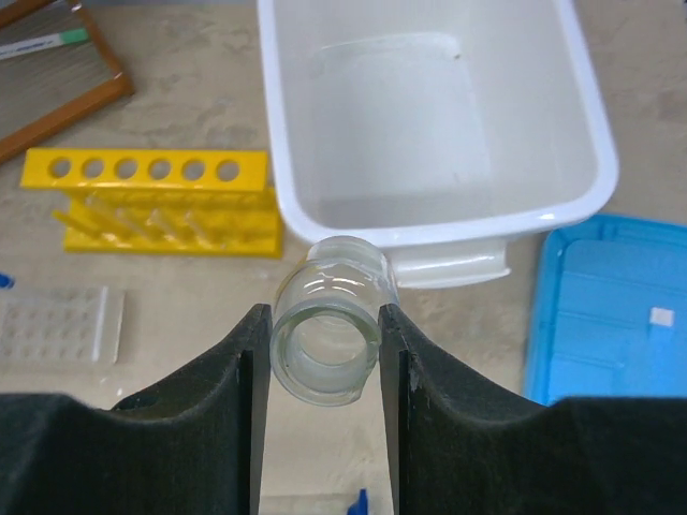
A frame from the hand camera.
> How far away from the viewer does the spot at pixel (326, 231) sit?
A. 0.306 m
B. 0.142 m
A
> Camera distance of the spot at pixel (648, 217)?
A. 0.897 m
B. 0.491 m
B
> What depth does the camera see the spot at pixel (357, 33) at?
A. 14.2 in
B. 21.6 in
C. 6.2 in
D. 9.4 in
B
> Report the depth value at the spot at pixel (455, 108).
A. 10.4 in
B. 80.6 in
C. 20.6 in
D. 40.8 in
C
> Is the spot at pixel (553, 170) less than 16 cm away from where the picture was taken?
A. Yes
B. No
B
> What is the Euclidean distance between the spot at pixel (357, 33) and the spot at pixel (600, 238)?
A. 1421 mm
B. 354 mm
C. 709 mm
B
